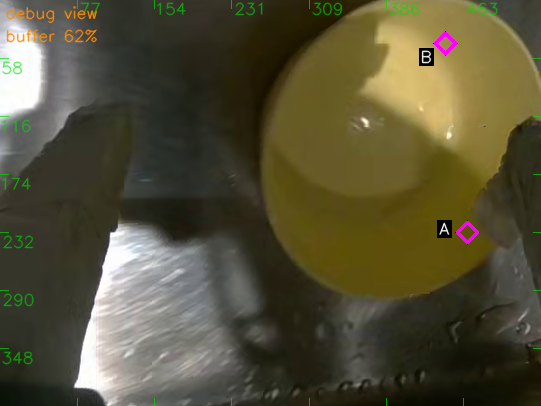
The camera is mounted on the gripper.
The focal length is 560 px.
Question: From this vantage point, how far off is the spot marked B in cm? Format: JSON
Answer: {"result_cm": 23.7}

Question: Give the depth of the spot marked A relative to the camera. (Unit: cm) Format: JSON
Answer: {"result_cm": 26.5}

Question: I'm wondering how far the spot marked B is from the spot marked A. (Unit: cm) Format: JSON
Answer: {"result_cm": 8.9}

